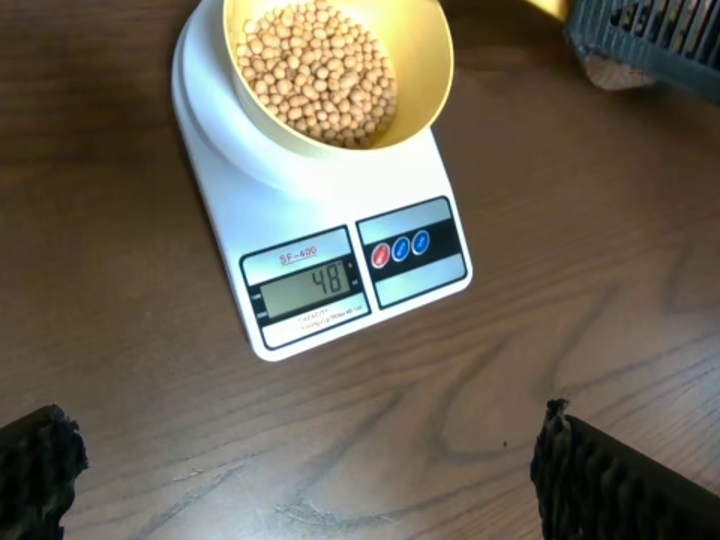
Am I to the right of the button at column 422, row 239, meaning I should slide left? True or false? false
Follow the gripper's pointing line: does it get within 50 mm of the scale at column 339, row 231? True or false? true
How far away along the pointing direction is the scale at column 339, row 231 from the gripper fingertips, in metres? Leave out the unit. 0.195
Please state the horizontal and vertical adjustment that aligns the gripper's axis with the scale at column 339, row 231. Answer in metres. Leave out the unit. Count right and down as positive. (0.016, 0.033)
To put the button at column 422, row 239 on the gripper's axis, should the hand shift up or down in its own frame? down
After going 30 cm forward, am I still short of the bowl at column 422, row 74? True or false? false
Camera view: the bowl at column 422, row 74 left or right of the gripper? right
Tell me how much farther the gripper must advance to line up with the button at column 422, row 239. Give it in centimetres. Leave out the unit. 21.1
